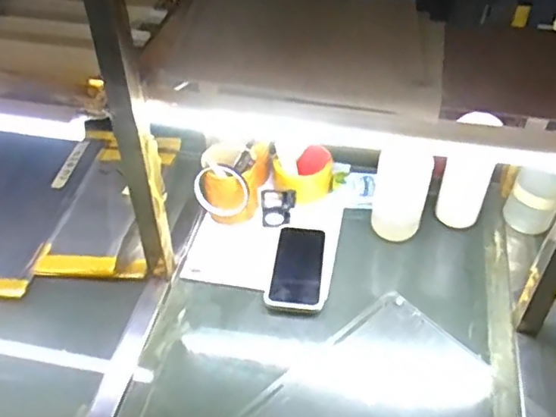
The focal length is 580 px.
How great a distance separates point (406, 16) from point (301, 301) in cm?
40.1

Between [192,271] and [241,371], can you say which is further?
[192,271]

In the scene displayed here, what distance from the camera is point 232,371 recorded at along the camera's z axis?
73.9 centimetres

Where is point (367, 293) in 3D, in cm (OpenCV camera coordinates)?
(13.9, 13.0, 90.3)

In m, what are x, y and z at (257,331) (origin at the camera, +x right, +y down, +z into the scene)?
(-0.027, 0.167, 0.795)

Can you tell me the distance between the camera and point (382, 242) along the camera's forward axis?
0.926m

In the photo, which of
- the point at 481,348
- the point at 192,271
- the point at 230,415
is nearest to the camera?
the point at 230,415

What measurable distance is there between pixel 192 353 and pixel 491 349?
0.388m

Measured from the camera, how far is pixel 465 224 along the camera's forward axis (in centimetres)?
90.2

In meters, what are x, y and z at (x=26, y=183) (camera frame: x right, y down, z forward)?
(-0.430, -0.043, 0.998)

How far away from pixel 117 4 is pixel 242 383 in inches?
17.95

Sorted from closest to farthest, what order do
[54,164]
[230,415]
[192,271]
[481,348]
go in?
1. [230,415]
2. [481,348]
3. [192,271]
4. [54,164]

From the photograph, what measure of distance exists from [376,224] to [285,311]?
0.662 ft

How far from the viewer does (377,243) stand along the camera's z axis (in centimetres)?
92.6

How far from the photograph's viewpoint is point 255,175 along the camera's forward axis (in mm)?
915

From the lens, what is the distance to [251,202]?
36.43 inches

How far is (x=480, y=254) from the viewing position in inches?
34.74

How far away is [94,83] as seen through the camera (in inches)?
25.37

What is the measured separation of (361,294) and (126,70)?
0.481 metres

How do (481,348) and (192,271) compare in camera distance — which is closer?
(481,348)

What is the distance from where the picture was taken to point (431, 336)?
0.773m

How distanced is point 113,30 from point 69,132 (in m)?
0.143

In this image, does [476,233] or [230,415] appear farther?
[476,233]
